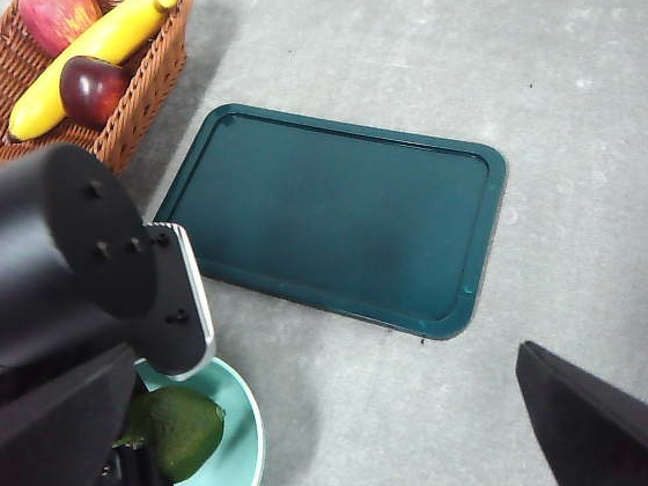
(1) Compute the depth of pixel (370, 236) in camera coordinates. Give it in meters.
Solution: Roughly 0.404 m.
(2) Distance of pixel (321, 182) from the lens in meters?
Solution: Roughly 0.434 m.
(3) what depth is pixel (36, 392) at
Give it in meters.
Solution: Roughly 0.098 m.
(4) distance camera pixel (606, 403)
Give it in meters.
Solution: Roughly 0.091 m.
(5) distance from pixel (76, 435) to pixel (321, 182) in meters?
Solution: Roughly 0.347 m.
